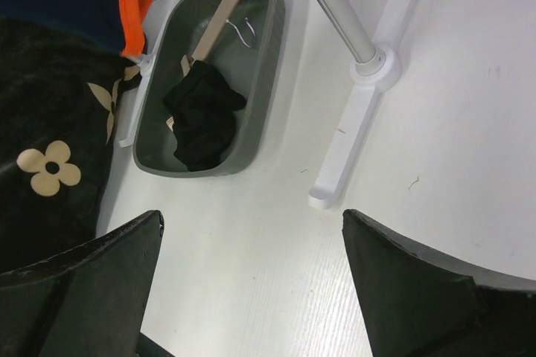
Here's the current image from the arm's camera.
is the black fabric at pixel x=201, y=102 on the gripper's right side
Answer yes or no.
No.

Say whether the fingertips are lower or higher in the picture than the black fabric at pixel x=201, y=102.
The fingertips are lower in the picture.

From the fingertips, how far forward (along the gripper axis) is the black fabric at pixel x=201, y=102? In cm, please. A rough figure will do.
Roughly 33 centimetres ahead of the tips.

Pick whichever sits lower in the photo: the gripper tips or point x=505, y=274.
Point x=505, y=274 is lower in the photo.

